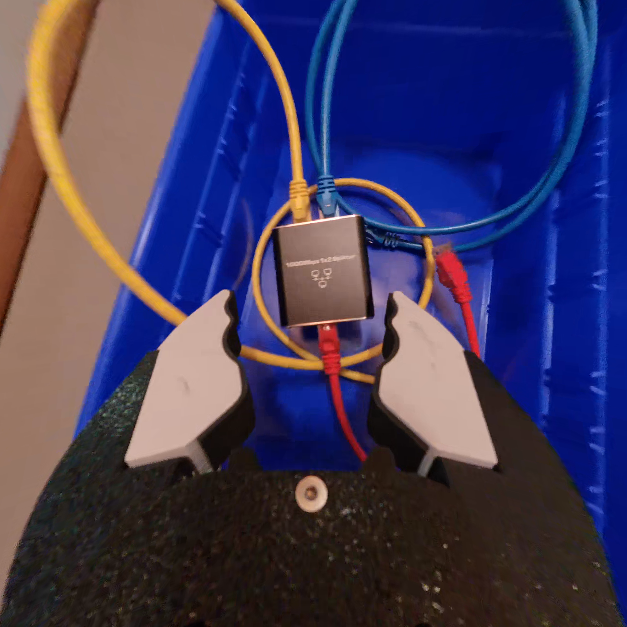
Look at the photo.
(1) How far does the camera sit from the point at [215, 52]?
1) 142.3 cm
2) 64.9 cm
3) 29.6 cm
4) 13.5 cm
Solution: 4) 13.5 cm
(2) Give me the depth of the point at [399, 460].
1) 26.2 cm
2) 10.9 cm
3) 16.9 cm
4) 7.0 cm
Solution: 4) 7.0 cm
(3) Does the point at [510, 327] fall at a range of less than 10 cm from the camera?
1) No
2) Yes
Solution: 1) No
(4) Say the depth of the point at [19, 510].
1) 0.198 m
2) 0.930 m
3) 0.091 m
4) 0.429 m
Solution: 1) 0.198 m
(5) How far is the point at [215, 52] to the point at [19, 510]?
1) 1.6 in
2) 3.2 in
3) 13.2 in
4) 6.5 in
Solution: 3) 13.2 in
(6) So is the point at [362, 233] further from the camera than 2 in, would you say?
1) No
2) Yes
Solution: 2) Yes
